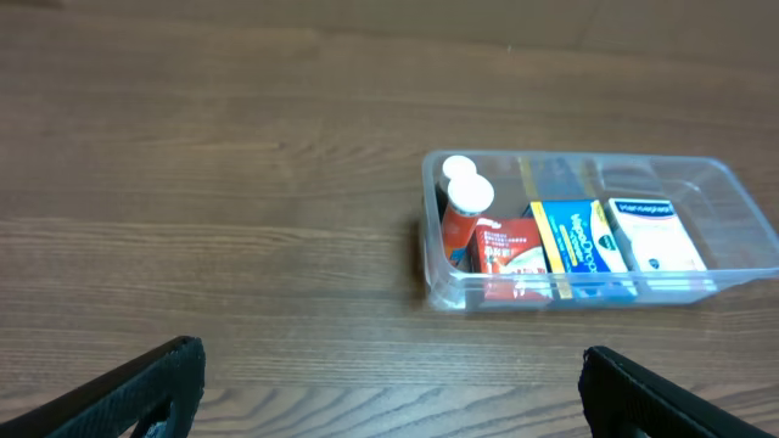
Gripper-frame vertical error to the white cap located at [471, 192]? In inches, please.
Down by 1.5 inches
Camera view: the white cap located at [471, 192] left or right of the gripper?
Right
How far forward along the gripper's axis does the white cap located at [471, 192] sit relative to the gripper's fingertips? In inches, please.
Approx. 8.0 inches
